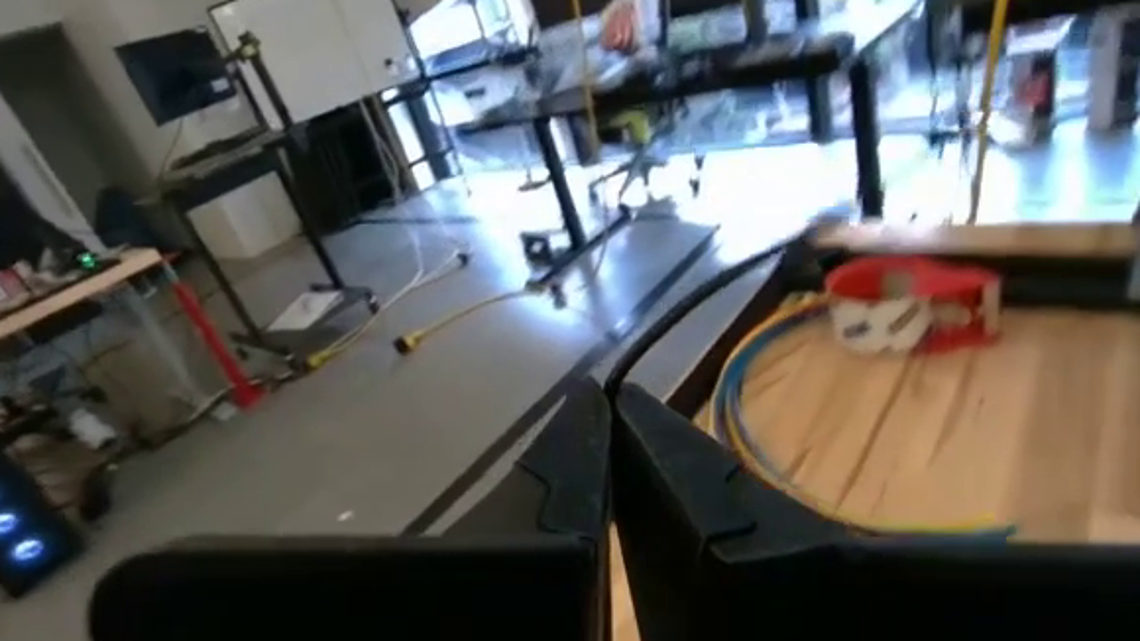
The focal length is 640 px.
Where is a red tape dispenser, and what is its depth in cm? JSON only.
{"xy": [912, 301], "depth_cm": 53.3}
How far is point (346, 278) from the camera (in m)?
3.883
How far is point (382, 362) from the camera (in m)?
2.801
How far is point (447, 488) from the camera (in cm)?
189.3
